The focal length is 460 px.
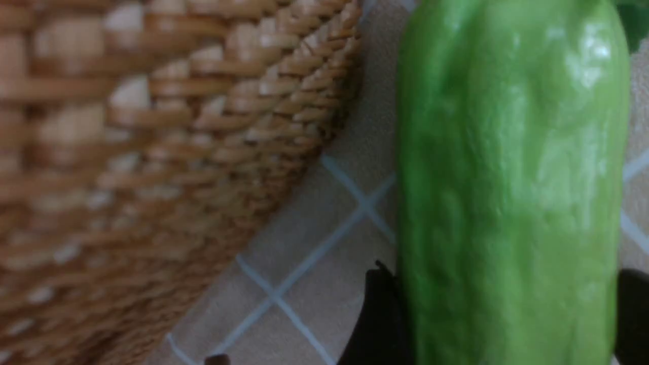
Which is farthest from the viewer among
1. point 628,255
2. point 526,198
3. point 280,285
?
point 280,285

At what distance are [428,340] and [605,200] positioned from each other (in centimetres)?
4.2

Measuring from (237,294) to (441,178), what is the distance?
0.307 feet

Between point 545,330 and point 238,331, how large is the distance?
4.06 inches

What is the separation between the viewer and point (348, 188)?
0.443ft

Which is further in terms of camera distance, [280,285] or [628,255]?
[280,285]

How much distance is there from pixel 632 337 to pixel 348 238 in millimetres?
73

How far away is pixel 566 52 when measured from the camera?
75mm

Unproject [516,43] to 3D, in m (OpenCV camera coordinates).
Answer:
(0.031, -0.024, 0.077)

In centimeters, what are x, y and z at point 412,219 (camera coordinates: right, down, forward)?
(1.7, 0.6, 9.2)

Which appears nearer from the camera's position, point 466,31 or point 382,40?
point 466,31

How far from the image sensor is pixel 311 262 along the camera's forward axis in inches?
5.65

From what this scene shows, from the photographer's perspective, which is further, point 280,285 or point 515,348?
point 280,285

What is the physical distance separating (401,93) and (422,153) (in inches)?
0.50

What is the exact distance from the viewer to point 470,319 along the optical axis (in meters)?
0.087

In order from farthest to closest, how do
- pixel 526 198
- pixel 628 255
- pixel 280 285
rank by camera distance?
1. pixel 280 285
2. pixel 628 255
3. pixel 526 198

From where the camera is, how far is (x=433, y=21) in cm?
8.4

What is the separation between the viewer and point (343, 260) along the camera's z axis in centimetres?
14.0

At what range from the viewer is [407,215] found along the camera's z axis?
3.68 inches

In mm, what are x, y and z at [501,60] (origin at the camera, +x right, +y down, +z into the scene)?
(29, -21, 77)

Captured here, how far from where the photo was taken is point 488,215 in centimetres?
8.2

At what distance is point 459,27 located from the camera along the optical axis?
0.082 metres

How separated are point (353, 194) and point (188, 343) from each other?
0.084 metres
